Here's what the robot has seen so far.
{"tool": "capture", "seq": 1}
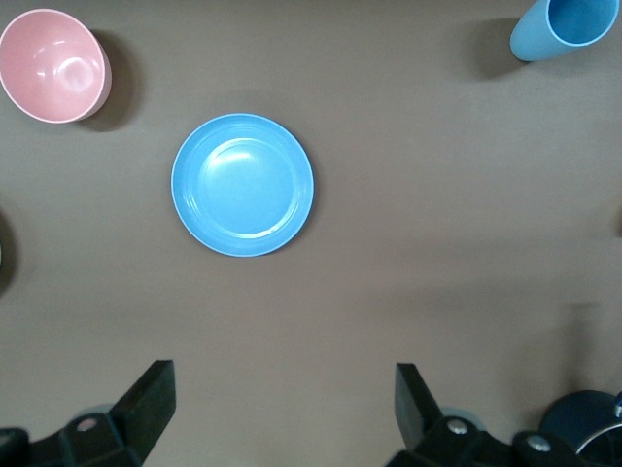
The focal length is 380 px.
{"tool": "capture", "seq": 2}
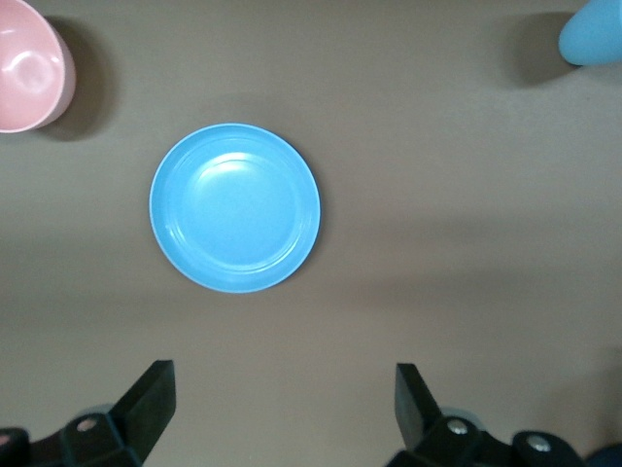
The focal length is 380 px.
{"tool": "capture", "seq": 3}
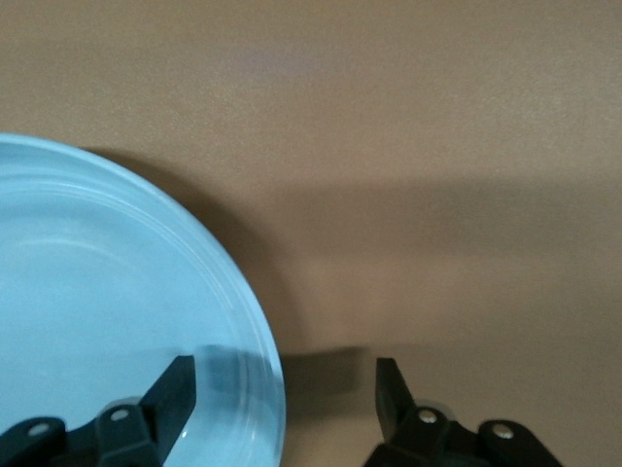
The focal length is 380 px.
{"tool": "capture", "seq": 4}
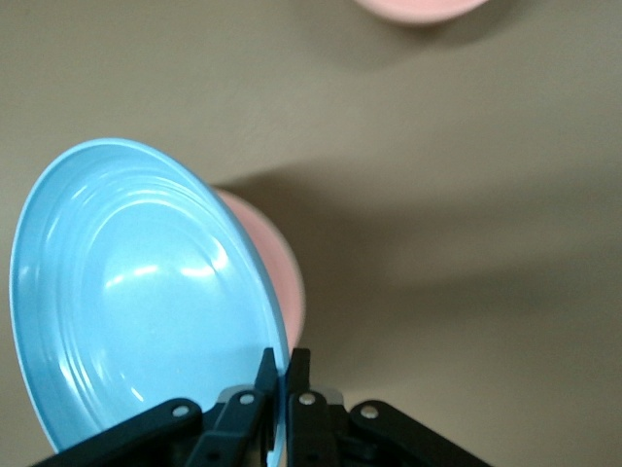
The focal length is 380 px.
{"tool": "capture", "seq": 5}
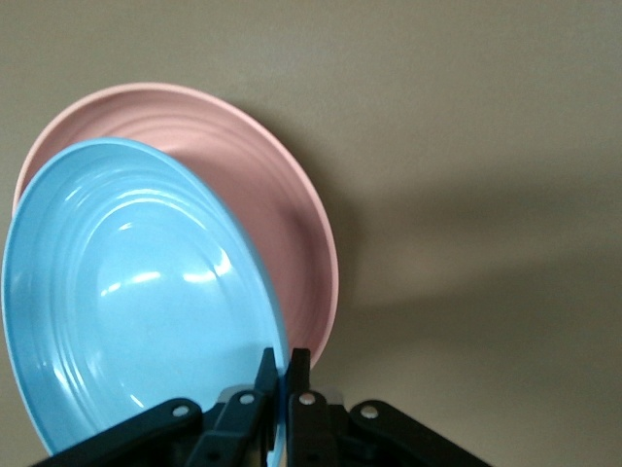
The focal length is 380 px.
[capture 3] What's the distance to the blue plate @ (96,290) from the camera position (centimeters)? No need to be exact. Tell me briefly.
Roughly 15cm.
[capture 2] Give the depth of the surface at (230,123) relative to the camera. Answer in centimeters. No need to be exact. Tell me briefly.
Approximately 42cm.
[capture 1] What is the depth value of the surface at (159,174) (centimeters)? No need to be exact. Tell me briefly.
55cm or so.
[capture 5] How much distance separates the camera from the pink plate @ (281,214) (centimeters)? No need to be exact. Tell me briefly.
Depth: 22cm.
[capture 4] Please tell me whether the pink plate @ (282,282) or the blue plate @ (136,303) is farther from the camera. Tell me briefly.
The pink plate.
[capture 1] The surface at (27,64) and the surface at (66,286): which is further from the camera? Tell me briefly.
That would be the surface at (66,286).
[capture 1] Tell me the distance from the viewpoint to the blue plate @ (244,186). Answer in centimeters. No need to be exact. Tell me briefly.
Roughly 54cm.
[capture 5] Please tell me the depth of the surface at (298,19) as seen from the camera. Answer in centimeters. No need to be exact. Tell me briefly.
Close to 20cm.
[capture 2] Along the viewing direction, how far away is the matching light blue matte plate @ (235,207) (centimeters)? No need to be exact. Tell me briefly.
46cm or so.
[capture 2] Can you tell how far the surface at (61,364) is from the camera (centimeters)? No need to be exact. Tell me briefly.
It's 50cm away.
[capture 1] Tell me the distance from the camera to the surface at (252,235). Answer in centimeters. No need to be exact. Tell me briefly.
The depth is 55cm.
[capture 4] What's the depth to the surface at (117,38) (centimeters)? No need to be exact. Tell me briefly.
Roughly 32cm from the viewpoint.
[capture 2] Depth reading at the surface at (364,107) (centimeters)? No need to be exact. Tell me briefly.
Somewhere near 44cm.
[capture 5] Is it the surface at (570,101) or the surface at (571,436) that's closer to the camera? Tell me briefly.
The surface at (570,101) is closest.
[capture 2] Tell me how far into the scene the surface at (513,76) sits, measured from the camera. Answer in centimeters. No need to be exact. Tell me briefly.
The camera is 43cm from the surface at (513,76).
